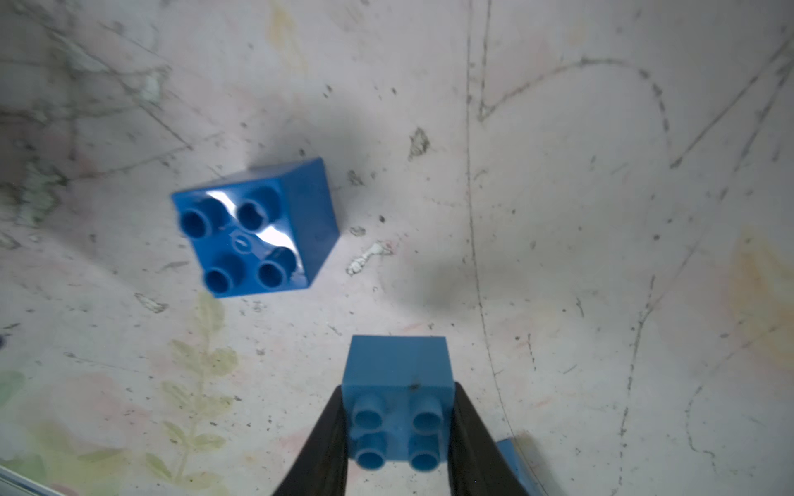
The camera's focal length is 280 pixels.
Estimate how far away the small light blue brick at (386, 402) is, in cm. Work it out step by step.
Physical size ≈ 3.1 cm
Edges: (343, 402), (453, 404)
Size in the image = √((453 − 343)² + (404 − 402)²) = 110 px
Depth = focal length × physical size / size in the image = 280 × 3.1 / 110 = 7.9 cm
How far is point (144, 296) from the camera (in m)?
0.136
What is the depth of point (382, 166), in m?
0.107
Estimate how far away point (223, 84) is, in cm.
10.0
